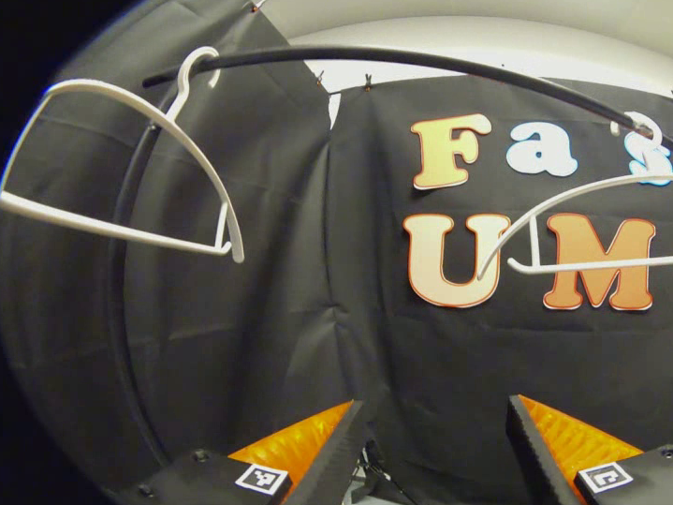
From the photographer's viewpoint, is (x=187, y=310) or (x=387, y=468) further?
(x=387, y=468)

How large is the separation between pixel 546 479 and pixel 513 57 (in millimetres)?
1751

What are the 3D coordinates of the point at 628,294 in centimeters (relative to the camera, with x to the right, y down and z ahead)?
(74.1, 11.9, 49.1)

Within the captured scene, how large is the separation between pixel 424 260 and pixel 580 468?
816 millimetres

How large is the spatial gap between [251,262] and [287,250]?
0.159 m

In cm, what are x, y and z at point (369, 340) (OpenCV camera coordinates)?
(9.9, 33.4, 96.6)

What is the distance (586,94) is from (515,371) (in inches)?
48.86

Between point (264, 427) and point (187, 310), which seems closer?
point (187, 310)

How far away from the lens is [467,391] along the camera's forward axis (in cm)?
73.6

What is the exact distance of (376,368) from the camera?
3.126 ft

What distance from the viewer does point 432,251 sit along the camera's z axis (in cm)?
82.6

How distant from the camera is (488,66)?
0.183 m

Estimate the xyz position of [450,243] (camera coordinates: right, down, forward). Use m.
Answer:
(0.322, -0.032, 0.805)

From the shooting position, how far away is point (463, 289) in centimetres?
75.3

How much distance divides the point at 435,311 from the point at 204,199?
710 mm

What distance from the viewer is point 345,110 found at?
3.903ft

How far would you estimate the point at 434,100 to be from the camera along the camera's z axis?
1008 millimetres

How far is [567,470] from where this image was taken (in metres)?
0.048

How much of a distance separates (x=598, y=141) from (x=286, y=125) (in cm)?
101.8

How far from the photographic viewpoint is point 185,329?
542 mm

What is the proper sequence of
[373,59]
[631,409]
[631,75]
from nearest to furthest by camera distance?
[373,59], [631,409], [631,75]

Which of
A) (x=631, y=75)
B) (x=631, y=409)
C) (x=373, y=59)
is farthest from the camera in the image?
(x=631, y=75)

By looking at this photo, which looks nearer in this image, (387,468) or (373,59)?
(373,59)
